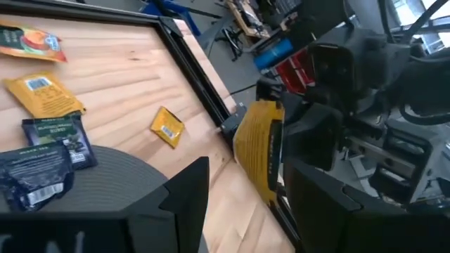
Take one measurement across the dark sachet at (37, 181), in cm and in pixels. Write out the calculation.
Physical span ≈ 6.7 cm
Opposite edges: (30, 147), (42, 206)
Apparent span = √((42 − 30)² + (206 − 147)²) = 60 px
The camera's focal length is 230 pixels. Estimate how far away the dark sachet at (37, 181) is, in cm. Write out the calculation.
Distance from the camera = focal length × physical span / apparent span = 230 × 6.7 / 60 = 25.7 cm
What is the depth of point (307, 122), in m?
0.193
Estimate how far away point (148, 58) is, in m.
0.510
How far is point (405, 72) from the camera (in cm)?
21.3
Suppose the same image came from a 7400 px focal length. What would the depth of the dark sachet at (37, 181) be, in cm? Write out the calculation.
Distance from the camera = focal length × physical span / apparent span = 7400 × 6.7 / 60 = 826.3 cm
